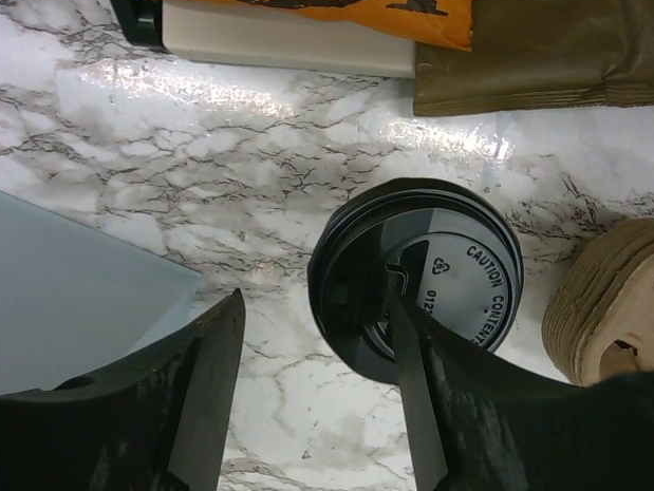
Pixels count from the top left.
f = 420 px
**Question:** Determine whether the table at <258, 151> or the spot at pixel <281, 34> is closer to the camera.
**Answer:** the spot at pixel <281, 34>

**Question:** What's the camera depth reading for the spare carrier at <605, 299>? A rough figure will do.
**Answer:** around 8 in

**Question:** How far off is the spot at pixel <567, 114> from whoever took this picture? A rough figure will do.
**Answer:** around 10 in

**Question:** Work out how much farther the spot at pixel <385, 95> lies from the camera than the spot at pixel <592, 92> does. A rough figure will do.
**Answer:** around 2 in

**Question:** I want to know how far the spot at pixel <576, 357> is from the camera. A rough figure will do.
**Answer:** around 8 in

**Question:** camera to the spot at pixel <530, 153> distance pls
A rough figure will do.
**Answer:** around 10 in

